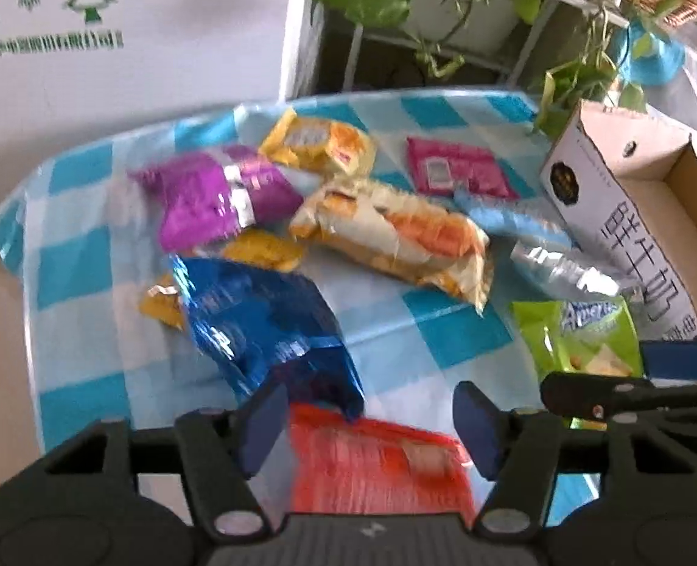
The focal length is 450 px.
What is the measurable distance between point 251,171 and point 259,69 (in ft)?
0.481

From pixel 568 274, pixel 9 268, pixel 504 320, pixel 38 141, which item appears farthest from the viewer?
pixel 38 141

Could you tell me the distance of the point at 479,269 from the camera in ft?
0.797

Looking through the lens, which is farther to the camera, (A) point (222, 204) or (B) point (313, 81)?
(B) point (313, 81)

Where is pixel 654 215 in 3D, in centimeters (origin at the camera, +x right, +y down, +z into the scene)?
(29.8, -6.7, 36.6)

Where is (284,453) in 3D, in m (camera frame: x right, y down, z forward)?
(-0.032, 0.084, 0.212)

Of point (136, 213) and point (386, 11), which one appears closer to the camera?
point (386, 11)

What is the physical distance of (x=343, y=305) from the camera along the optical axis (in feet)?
0.880

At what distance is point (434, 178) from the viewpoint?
1.125 feet

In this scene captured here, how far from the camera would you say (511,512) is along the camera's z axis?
0.060 m

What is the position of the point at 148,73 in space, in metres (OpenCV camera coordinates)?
(-0.189, -0.195, 0.362)

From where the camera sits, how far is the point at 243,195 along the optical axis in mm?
268

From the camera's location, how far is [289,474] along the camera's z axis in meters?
0.206

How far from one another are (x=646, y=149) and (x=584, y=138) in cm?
12.9

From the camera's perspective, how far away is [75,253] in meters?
0.264

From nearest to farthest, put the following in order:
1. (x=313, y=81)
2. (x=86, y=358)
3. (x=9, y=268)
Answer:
(x=86, y=358), (x=9, y=268), (x=313, y=81)

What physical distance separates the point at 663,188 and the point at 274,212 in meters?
0.406

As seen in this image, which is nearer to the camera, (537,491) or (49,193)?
(537,491)

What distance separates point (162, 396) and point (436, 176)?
253mm

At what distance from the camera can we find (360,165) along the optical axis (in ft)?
1.110

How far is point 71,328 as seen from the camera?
9.16 inches

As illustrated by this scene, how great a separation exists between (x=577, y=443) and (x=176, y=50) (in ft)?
1.336

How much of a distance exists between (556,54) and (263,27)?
1.341 ft
